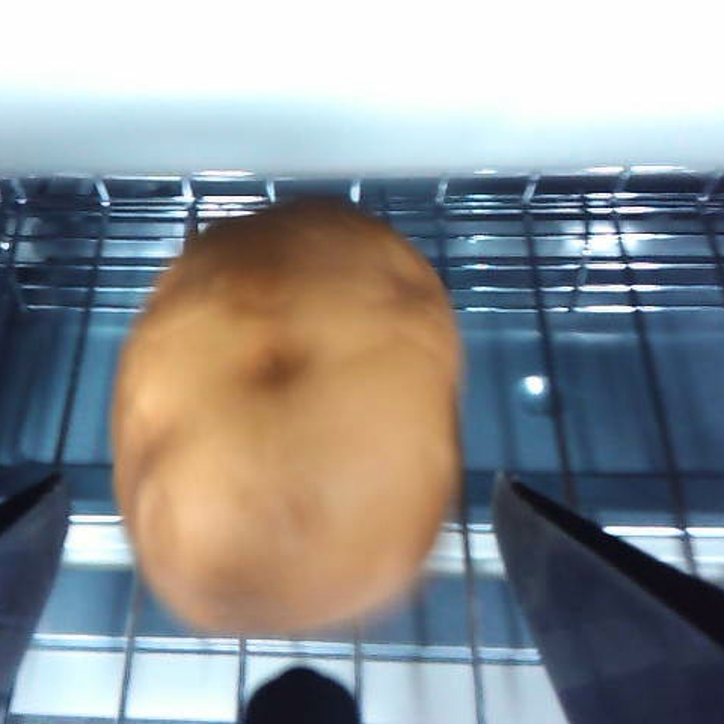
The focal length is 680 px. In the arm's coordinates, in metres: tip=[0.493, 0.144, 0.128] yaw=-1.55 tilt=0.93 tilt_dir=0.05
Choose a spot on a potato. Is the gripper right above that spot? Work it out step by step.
Potato: at (290, 414)
Where the gripper would land: (298, 523)
Error right in the image ≈ -0.001 m
Error up in the image ≈ 0.007 m
Image right, in the arm's axes = (cos(yaw), sin(yaw)) = (cos(-1.55), sin(-1.55)) = (0.021, -1.000)
Image up, in the arm's axes = (-sin(yaw), cos(yaw)) = (1.000, 0.021)
Move = error right × image right + error up × image up = -0.001 × (0.021, -1.000) + 0.007 × (1.000, 0.021) = (0.007, 0.001) m
Goal = tip + move = (0.493, 0.144) + (0.007, 0.001) = (0.500, 0.145) m
Length of the move = √(0.007² + 0.001²) = 0.007 m
Lined up (within 0.02 m)? 0.007 < 0.02, so yes
